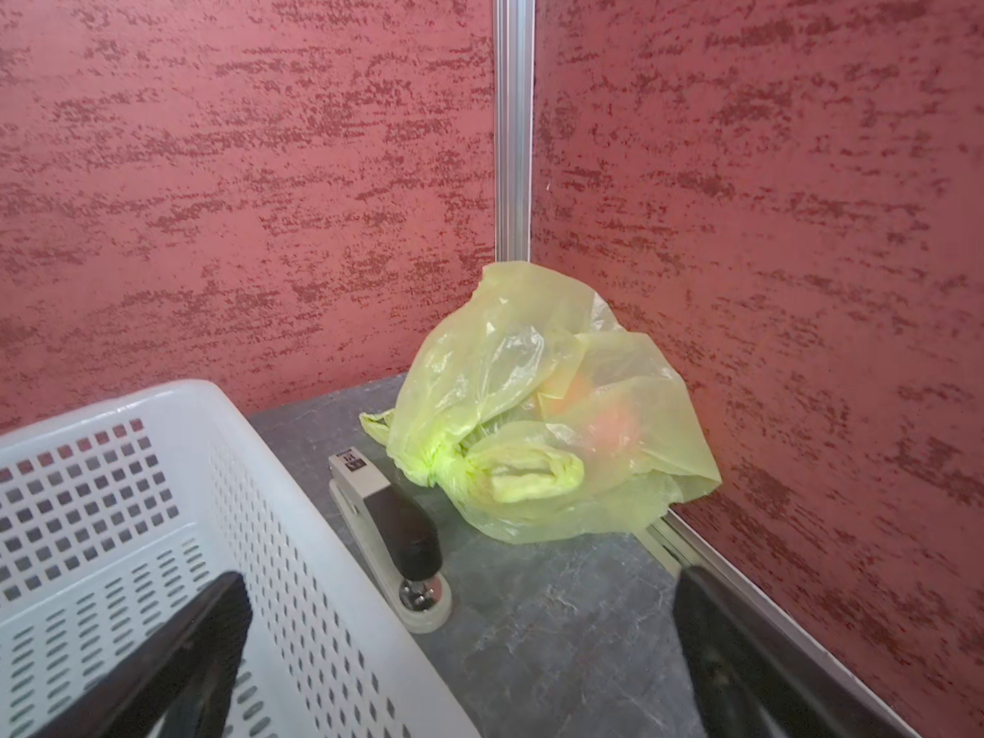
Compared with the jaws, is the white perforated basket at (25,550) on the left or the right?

left

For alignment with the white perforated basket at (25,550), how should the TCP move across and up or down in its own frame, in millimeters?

left 281; down 149

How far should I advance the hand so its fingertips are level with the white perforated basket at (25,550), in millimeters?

136

